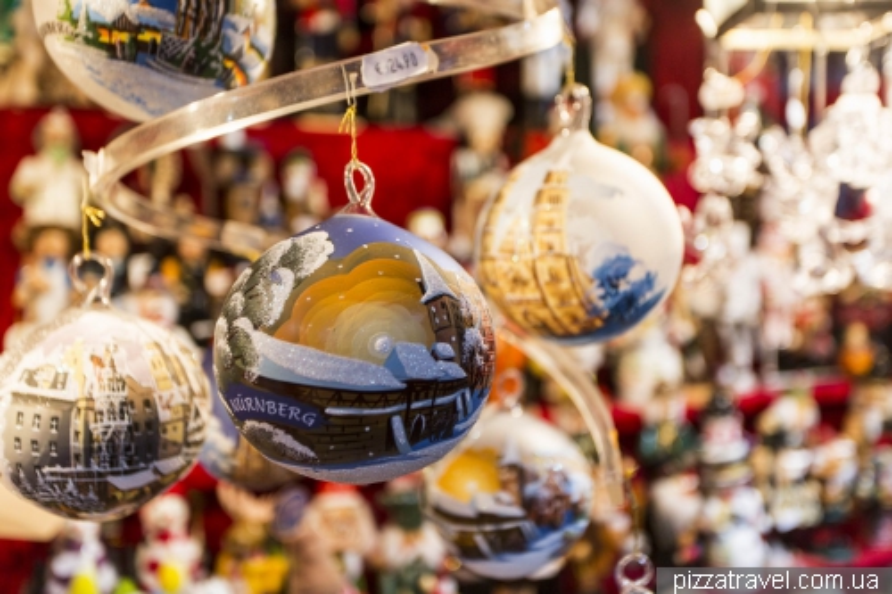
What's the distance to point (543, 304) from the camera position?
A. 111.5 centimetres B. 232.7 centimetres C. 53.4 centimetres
C
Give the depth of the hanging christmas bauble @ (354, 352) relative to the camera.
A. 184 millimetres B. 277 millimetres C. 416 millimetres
C
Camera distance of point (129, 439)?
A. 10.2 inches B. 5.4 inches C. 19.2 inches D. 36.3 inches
C
